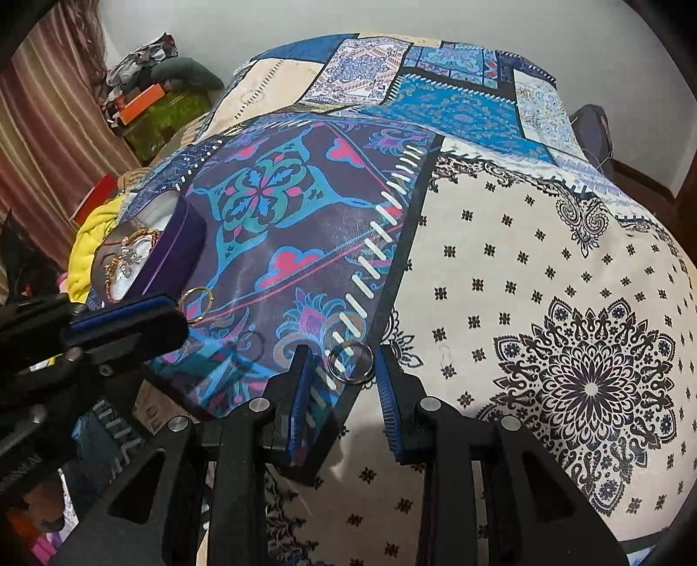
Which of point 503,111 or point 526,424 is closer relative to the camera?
point 526,424

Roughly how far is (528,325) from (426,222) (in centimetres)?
7.6

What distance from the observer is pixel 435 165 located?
0.493 feet

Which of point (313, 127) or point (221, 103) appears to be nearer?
point (313, 127)

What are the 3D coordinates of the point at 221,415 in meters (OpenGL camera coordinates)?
(-0.060, -0.065, -0.116)

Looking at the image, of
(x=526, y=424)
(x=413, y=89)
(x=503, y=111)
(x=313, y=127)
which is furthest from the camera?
(x=413, y=89)

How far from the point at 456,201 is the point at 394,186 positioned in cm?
3.6

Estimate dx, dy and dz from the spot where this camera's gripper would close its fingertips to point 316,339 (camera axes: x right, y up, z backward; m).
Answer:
(-0.013, 0.011, -0.003)

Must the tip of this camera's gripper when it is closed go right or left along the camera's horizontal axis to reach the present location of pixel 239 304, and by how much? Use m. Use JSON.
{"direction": "left", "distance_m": 0.057}

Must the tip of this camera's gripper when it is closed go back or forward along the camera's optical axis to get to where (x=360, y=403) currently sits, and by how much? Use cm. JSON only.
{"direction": "back", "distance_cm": 1.9}

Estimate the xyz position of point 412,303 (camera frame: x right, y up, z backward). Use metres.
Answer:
(0.035, -0.008, -0.128)

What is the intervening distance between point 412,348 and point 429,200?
3.15 inches

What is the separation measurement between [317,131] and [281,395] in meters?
0.196

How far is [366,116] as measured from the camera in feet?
0.810

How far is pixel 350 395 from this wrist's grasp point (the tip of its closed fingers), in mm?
20

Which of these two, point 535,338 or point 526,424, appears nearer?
point 526,424

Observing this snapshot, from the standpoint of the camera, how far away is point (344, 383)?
0.383 ft

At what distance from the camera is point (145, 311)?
0.084m

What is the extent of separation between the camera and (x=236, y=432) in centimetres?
6.3

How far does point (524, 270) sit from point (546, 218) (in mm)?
40

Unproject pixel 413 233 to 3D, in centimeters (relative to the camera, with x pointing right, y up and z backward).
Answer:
(3.8, 2.8, -13.5)

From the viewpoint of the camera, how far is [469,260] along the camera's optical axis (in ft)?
0.413

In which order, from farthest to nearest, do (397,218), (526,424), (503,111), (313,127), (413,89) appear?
(413,89), (503,111), (313,127), (397,218), (526,424)

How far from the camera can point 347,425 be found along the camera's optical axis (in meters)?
0.105

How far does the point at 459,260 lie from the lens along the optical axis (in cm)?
12.7

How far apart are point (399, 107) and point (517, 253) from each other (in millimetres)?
334

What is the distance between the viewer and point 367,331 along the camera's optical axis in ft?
0.425
